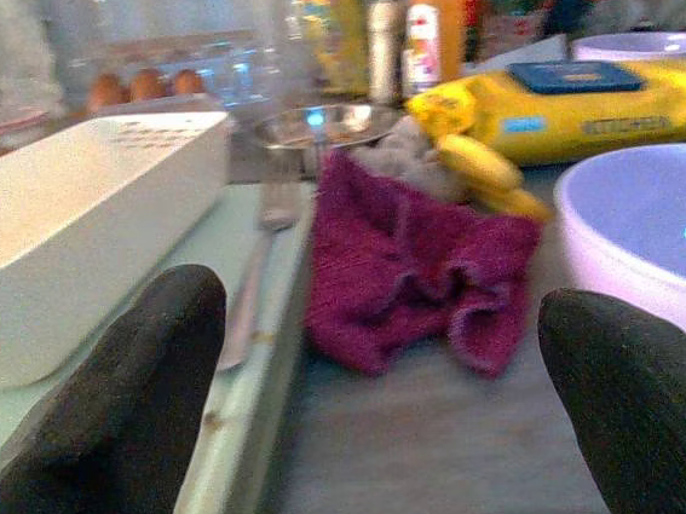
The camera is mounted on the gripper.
### Is the surface at x=630, y=352 in front of the surface at x=467, y=10, as seen from the camera? Return JSON.
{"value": true}

### Tell me how much more distant the surface at x=284, y=142 is than the surface at x=587, y=362. In cm, please. Return JSON.
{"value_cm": 35}

### Let me know the depth of the surface at x=189, y=127. In cm, please. Return JSON.
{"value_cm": 31}

### Need depth of the surface at x=298, y=114 from the camera. In cm, please. Return JSON.
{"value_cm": 48}

### What's the z-distance of the surface at x=493, y=114 from the camera (cm)? Return JSON.
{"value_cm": 33}

### Using depth, how far is the surface at x=284, y=142 from the surface at x=630, y=352 (cm)? Return JSON.
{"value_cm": 39}

